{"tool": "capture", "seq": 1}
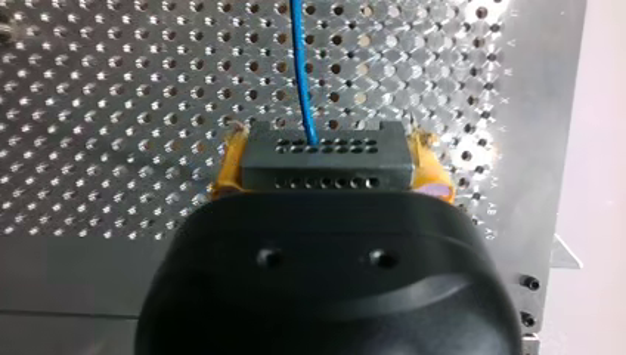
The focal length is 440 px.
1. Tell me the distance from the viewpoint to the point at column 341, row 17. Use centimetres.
The depth at the point at column 341, row 17 is 31.4 centimetres.
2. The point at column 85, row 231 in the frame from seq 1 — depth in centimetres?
The camera's distance to the point at column 85, row 231 in the frame from seq 1 comes out to 35.0 centimetres.
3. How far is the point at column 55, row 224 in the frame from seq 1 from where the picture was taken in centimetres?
The photo places the point at column 55, row 224 in the frame from seq 1 at a depth of 34.8 centimetres.
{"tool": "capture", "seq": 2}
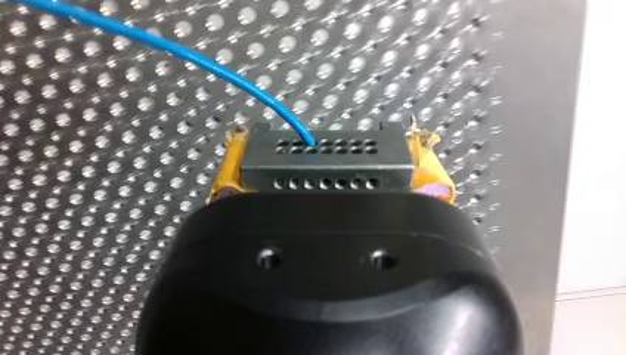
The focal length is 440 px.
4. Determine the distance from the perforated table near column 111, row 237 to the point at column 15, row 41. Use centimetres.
In the real scene, the perforated table near column 111, row 237 and the point at column 15, row 41 are separated by 15.5 centimetres, point to point.
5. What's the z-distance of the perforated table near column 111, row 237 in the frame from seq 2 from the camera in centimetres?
The perforated table near column 111, row 237 in the frame from seq 2 is at a depth of 35.3 centimetres.
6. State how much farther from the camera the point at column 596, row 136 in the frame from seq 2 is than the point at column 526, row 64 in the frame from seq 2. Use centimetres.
Subtracting the depth of the point at column 526, row 64 in the frame from seq 2 from that of the point at column 596, row 136 in the frame from seq 2 gives 77.3 centimetres.
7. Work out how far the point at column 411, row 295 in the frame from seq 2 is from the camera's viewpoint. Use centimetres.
The point at column 411, row 295 in the frame from seq 2 sits 6.8 centimetres from the camera.
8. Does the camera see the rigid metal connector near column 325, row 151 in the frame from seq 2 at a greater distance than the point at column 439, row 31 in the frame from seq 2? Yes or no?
No.
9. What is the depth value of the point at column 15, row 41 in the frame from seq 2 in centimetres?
The depth at the point at column 15, row 41 in the frame from seq 2 is 27.7 centimetres.
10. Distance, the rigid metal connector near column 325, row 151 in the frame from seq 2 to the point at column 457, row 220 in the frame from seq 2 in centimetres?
Measured point to point, the rigid metal connector near column 325, row 151 in the frame from seq 2 and the point at column 457, row 220 in the frame from seq 2 are 5.3 centimetres apart.
